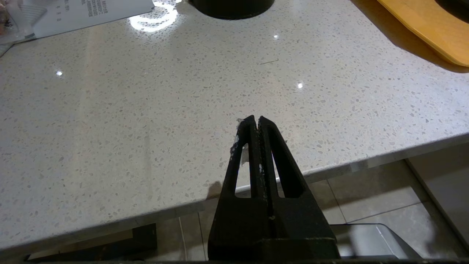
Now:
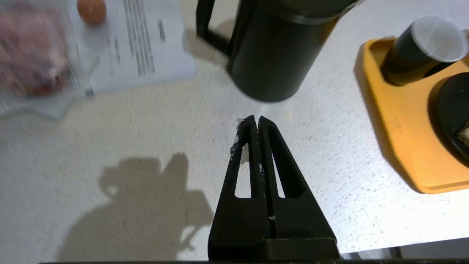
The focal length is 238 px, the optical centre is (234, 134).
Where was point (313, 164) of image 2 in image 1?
[308, 64]
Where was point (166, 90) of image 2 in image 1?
[121, 25]
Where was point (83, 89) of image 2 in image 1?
[23, 35]
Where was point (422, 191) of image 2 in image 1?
[464, 64]
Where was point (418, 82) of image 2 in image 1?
out of view
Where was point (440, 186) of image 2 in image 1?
out of view
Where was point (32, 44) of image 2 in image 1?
out of view
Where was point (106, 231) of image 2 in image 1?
[35, 172]
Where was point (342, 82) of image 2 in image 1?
out of view
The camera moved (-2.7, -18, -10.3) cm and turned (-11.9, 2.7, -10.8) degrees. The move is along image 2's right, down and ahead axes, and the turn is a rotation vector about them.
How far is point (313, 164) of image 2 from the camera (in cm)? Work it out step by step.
Same point in image 1: (308, 64)
Lens distortion: small
With the camera's turn undone = (308, 64) rotated by (11.9, -2.7, 10.8) degrees = (319, 24)
Parallax in y = 24 − 164 = -140 px
Pixels from centre = 24 − 134 = -110 px
Depth = (focal length × move down − pixels from centre × move ahead) ÷ parallax = (238 × (-18) − (-110) × (-10.3)) ÷ (-140) = (-4284 − 1133) ÷ (-140) = -5417 ÷ (-140) = 38.7 cm
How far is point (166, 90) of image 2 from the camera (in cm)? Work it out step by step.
Same point in image 1: (121, 25)
Lens distortion: small
With the camera's turn undone = (121, 25) rotated by (11.9, -2.7, 10.8) degrees = (121, -71)
Parallax in y = -71 − 90 = -161 px
Pixels from centre = -71 − 134 = -205 px
Depth = (focal length × move down − pixels from centre × move ahead) ÷ parallax = (238 × (-18) − (-205) × (-10.3)) ÷ (-161) = (-4284 − 2111.5) ÷ (-161) = -6395.5 ÷ (-161) = 39.7 cm
